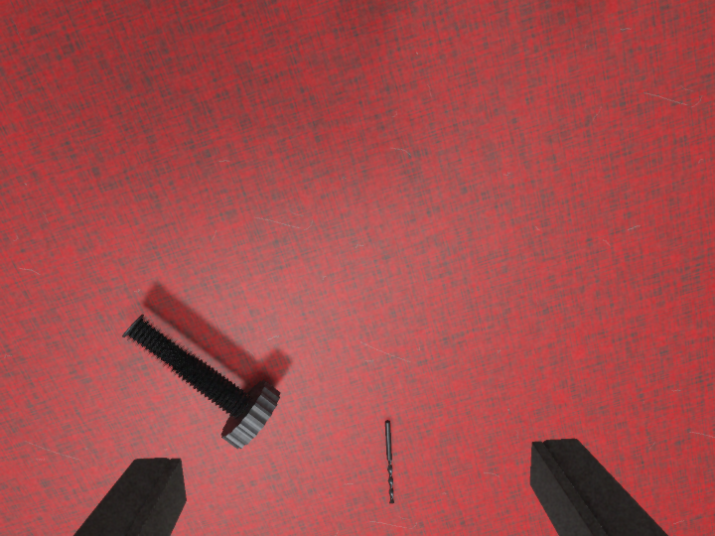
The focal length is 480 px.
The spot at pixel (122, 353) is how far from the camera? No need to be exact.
28 cm

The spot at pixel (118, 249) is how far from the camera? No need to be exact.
26 cm

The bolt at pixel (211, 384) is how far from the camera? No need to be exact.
26 cm

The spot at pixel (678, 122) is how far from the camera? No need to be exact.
25 cm

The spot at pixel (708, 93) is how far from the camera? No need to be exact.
25 cm

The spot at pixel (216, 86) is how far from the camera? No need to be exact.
24 cm

